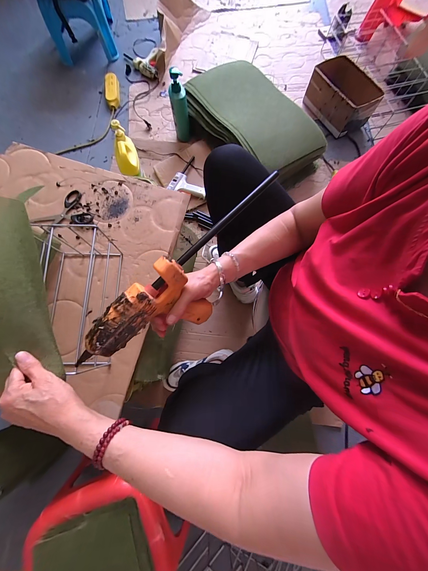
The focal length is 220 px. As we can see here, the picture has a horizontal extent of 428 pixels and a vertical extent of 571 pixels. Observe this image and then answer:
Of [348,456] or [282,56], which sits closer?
[348,456]

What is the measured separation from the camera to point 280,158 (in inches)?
32.86

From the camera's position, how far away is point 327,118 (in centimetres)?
101.9

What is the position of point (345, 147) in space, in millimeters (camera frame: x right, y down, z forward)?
(616, -643, 1020)

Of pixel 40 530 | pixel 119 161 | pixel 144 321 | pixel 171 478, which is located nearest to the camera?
pixel 171 478

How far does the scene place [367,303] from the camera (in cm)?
24.5

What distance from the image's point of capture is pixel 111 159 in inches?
38.53

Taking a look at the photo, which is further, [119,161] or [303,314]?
[119,161]

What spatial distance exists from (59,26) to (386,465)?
1777mm

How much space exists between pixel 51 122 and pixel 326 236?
1339 millimetres

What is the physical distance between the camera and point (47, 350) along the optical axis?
32.2 cm

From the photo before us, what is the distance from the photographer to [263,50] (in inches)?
45.74

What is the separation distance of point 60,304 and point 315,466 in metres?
0.535

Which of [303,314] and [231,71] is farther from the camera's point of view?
[231,71]

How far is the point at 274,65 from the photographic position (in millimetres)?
1145

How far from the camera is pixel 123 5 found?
45.09 inches

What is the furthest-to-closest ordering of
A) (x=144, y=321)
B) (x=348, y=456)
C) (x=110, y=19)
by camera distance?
1. (x=110, y=19)
2. (x=144, y=321)
3. (x=348, y=456)

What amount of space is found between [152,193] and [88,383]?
0.459 m

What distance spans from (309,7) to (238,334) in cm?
190.7

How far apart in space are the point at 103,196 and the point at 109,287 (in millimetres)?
238

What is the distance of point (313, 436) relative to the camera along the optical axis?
2.267ft

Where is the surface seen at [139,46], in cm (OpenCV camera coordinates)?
(-39.6, -127.3, 116.4)

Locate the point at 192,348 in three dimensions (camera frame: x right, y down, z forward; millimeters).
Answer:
(-77, 226, 791)
